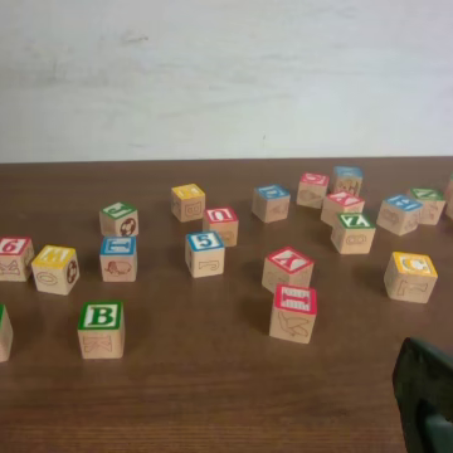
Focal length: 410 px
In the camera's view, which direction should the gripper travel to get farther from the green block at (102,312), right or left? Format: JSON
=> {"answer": "right"}
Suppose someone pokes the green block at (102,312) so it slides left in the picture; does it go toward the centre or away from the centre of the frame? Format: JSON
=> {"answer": "away from the centre"}
